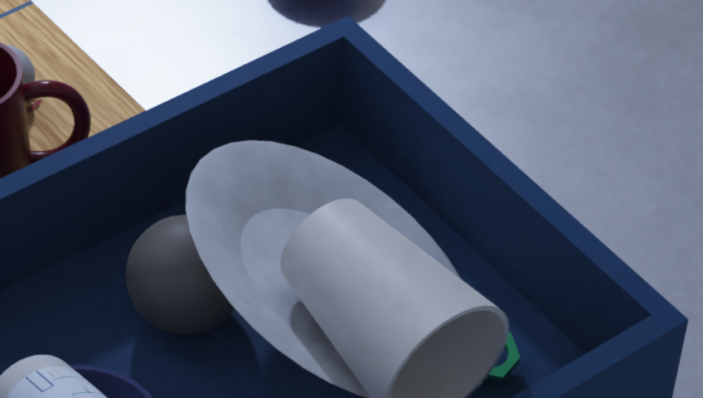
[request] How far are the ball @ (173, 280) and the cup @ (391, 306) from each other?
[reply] 14 cm
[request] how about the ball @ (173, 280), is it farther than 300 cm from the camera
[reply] no
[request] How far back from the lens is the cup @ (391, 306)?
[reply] 112 cm
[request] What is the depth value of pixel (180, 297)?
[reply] 120 cm
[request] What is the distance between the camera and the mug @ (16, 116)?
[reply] 126 cm
